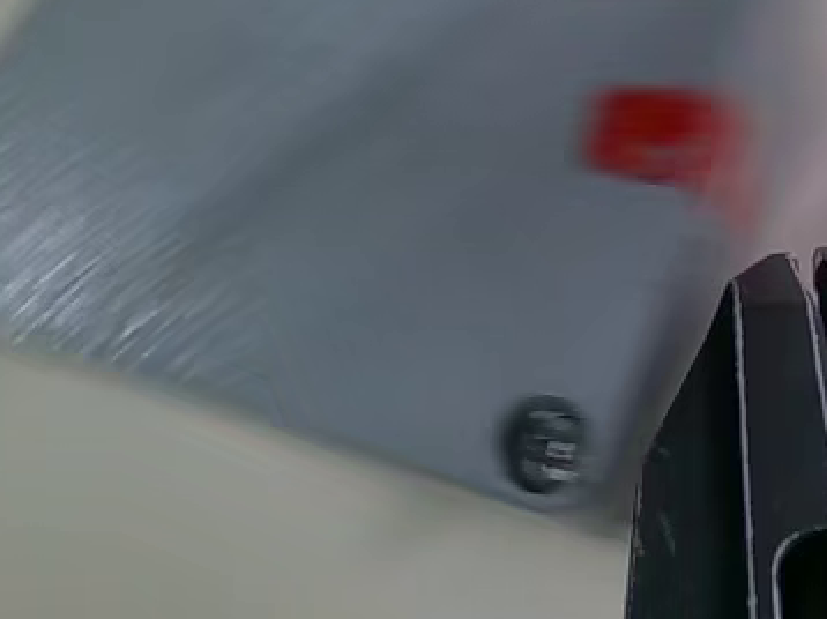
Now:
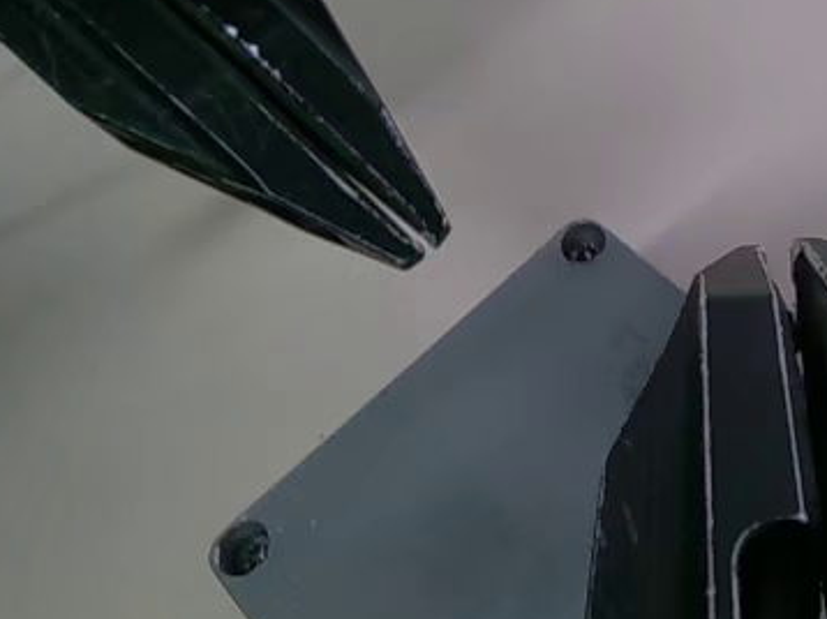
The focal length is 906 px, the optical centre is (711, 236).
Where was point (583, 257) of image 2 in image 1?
moved
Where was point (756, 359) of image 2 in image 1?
on the gripper
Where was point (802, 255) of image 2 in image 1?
on the gripper
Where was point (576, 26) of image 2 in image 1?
out of view
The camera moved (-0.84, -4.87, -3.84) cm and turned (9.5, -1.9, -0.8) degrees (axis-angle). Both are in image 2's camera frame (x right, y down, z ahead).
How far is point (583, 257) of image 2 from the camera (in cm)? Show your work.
In image 1: it moved, so can't triangulate
Estimated depth ≈ 14.2 cm
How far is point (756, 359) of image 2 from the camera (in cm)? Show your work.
In image 1: it moves with the camera, so can't triangulate
Estimated depth ≈ 7.1 cm
